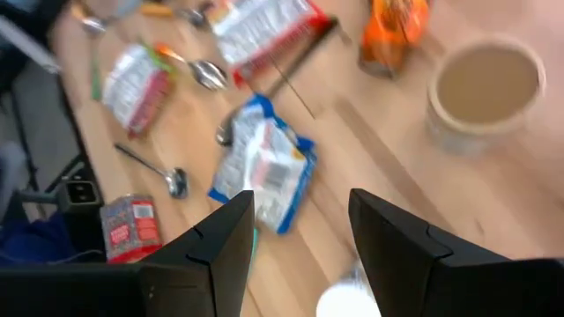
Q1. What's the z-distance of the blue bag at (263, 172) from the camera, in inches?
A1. 11.5 in

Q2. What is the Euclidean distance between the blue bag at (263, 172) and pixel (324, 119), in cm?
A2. 9.5 cm

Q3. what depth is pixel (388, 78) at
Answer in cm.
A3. 30.0 cm

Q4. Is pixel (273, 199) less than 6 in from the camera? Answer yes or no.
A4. no

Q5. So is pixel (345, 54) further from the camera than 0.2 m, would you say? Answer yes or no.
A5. yes

